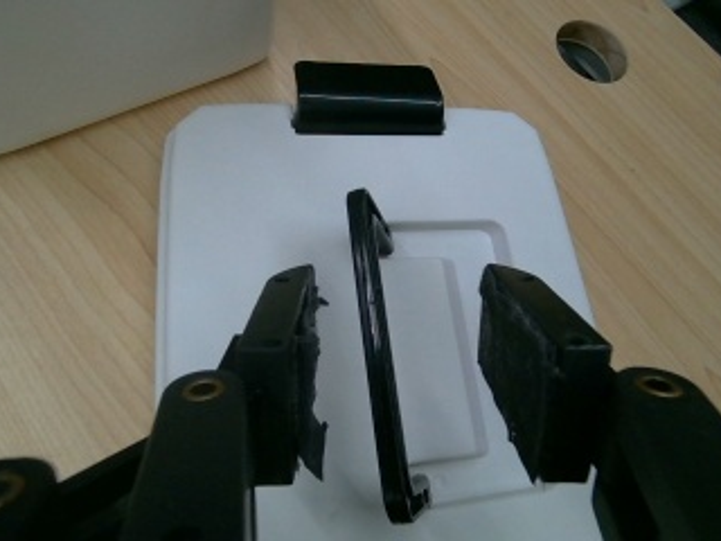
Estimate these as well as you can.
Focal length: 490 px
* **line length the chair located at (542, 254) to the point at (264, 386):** Can't see any chair
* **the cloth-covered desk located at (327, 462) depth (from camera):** Not in view
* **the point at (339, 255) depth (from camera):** 8 in
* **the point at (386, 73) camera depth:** 9 in
